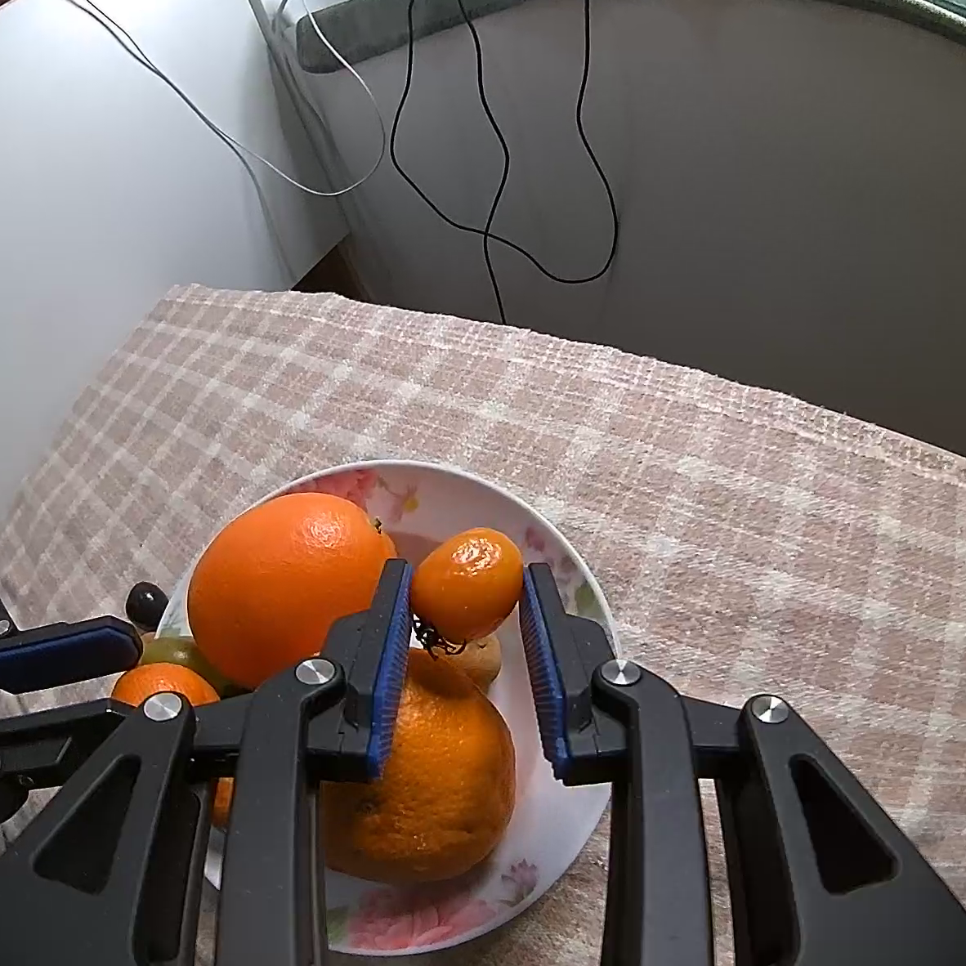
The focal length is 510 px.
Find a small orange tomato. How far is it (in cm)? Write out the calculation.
Position in the image: (468, 580)
Edges: (431, 625), (509, 539)
Apparent span = sqrt((509 - 431)^2 + (625 - 539)^2) = 116 px
Actual span ≈ 2.6 cm
Distance = focal length * actual span / apparent span = 510 * 2.6 / 116 = 11.4 cm
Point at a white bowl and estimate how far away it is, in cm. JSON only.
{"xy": [423, 503], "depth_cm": 18.4}
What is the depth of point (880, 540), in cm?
14.8
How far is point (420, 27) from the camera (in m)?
0.346
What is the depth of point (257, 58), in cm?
42.5
